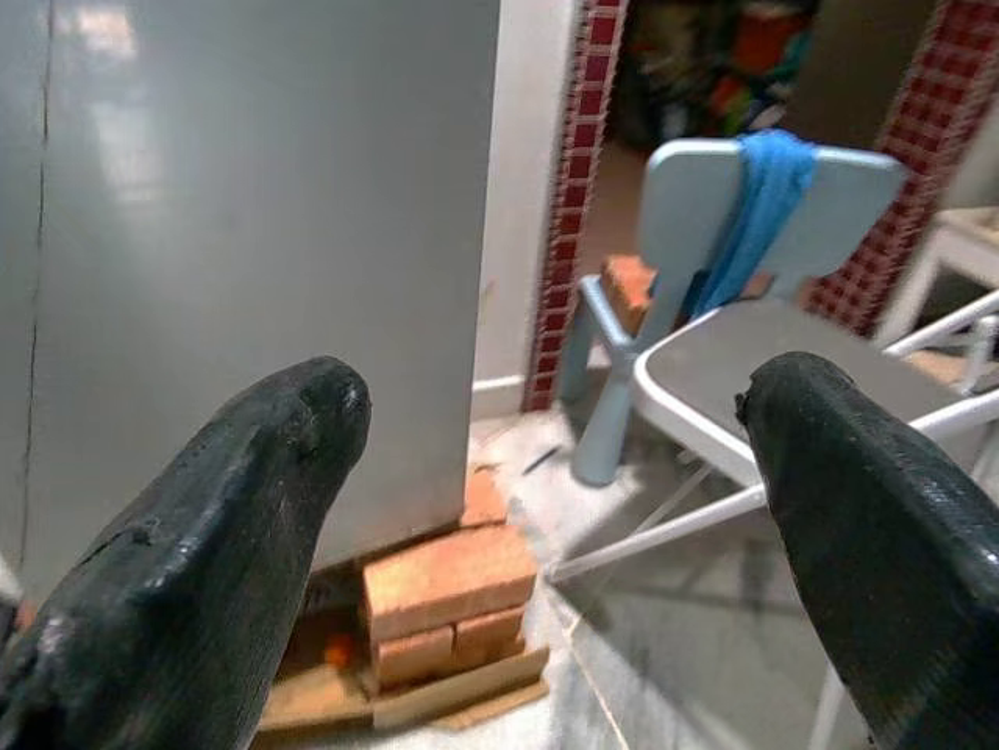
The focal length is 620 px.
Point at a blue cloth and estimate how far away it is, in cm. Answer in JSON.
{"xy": [778, 163], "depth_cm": 83.1}
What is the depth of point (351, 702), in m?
0.831
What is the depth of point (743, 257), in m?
0.906
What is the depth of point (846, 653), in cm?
7.5
